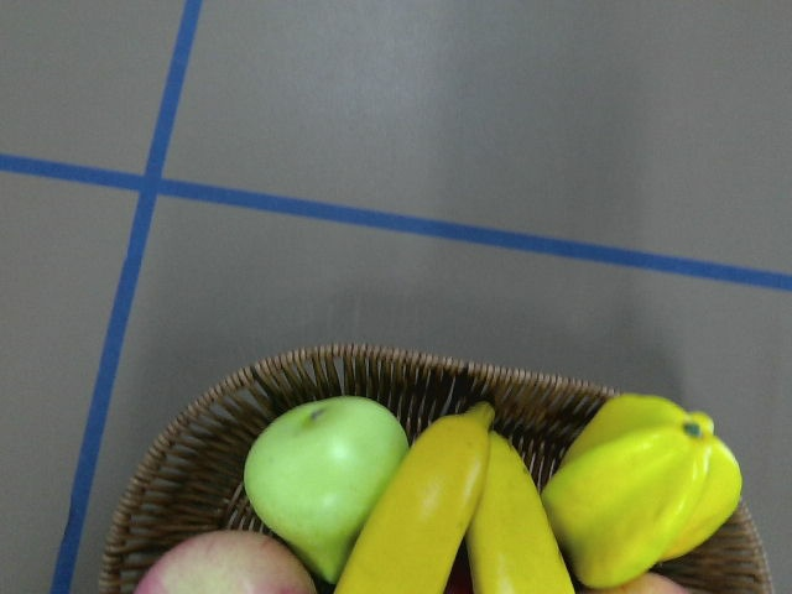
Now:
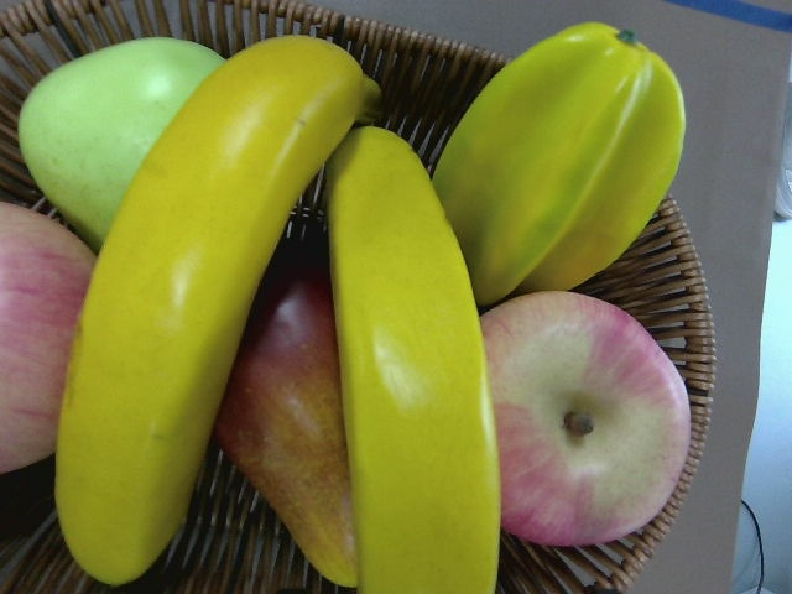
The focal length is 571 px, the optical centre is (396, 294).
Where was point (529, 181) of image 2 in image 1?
[622, 534]
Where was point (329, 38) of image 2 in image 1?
[458, 381]
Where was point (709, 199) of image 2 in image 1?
[768, 445]
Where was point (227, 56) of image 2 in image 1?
[377, 383]
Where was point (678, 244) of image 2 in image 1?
[742, 522]
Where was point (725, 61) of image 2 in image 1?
[776, 322]
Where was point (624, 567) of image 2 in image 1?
out of view
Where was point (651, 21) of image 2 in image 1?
[708, 295]
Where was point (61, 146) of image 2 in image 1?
[287, 512]
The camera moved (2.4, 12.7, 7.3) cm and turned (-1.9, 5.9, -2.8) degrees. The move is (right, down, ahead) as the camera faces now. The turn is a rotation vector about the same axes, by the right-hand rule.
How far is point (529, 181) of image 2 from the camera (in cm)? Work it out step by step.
Same point in image 1: (622, 534)
Lens distortion: small
Without the rotation = (622, 534) rotated by (1.9, -5.9, 2.8) degrees = (543, 513)
Disparity in y = 513 − 181 = 332 px
Pixels from centre = 513 − 294 = 219 px
Depth = (focal length × move down − pixels from centre × move ahead) / disparity = (571 × 12.7 − 219 × 7.3) / 332 = (7251.7 − 1598.7) / 332 = 5653 / 332 = 17.0 cm
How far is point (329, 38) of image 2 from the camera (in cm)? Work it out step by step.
Same point in image 1: (458, 381)
Lens distortion: small
Without the rotation = (458, 381) rotated by (1.9, -5.9, 2.8) degrees = (395, 363)
Disparity in y = 363 − 38 = 325 px
Pixels from centre = 363 − 294 = 69 px
Depth = (focal length × move down − pixels from centre × move ahead) / disparity = (571 × 12.7 − 69 × 7.3) / 325 = (7251.7 − 503.7) / 325 = 6748 / 325 = 20.8 cm
